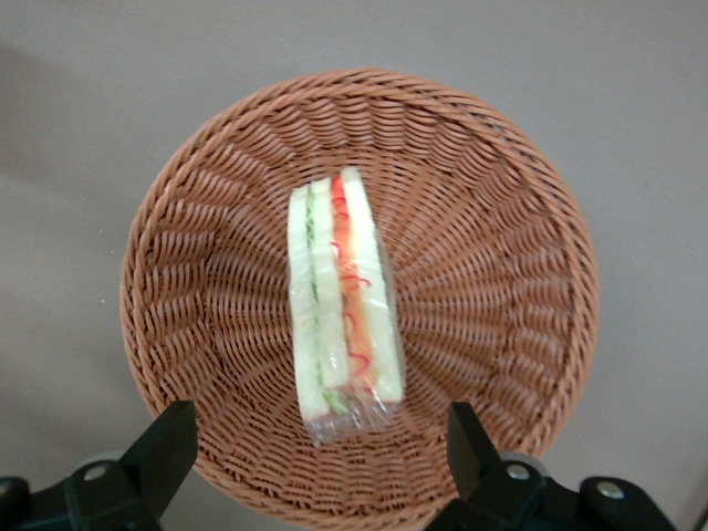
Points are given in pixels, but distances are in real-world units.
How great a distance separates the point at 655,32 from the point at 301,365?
0.31m

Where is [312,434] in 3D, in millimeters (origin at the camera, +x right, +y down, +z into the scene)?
(-20, 73, 192)

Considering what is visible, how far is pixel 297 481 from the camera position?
298 mm

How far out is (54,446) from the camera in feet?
1.12

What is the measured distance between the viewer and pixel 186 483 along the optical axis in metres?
0.34

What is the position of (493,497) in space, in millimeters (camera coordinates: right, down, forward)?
(30, 50, 95)

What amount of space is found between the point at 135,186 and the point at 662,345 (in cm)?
40.5

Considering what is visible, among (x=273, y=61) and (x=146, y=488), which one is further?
(x=273, y=61)

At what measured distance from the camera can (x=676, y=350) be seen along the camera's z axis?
320 millimetres

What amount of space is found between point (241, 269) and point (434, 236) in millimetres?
135

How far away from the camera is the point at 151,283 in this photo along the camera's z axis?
0.27 m

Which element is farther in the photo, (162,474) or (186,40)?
(186,40)

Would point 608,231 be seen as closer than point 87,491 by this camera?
No

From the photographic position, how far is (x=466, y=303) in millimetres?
296

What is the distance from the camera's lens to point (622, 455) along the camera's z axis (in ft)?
1.09

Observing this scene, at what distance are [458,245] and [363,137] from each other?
0.10 meters

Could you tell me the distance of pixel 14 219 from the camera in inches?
12.27

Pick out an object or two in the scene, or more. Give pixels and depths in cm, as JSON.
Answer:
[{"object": "triangular wedge sandwich", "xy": [344, 304], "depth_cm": 21.1}, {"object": "round reddish-brown woven wicker basket", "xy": [498, 288], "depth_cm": 29.9}]
